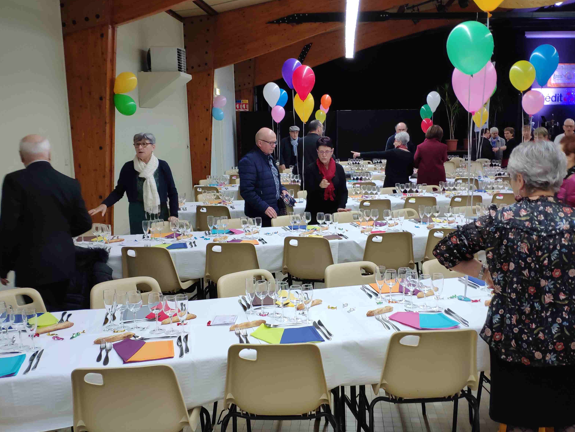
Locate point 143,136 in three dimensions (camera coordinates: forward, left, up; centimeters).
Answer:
(523, 135, 74)

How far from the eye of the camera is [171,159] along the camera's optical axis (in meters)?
10.9

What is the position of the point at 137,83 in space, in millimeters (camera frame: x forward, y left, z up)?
(9008, 2431, 2134)

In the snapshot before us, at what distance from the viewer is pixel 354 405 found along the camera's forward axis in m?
3.04

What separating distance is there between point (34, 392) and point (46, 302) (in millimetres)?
1365

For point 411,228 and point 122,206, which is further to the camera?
point 122,206

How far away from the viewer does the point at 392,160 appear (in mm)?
7913

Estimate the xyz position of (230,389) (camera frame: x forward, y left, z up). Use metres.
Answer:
(2.47, 0.26, -0.79)

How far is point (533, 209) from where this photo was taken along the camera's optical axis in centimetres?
199

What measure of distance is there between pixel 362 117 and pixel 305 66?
9858 millimetres

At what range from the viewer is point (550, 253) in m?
1.96

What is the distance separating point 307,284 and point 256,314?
44 centimetres

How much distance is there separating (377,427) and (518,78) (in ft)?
24.7

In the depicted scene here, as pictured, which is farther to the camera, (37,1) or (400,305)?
(37,1)

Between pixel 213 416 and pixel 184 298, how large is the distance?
0.68 meters

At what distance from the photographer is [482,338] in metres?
2.25

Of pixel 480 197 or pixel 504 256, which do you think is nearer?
pixel 504 256

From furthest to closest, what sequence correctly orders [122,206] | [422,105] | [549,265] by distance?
1. [422,105]
2. [122,206]
3. [549,265]

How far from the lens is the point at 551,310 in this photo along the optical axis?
6.60ft

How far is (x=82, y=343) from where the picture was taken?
104 inches

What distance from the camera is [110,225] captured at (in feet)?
23.5

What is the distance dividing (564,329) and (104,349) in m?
2.00

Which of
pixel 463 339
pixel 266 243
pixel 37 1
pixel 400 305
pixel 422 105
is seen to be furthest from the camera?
pixel 422 105
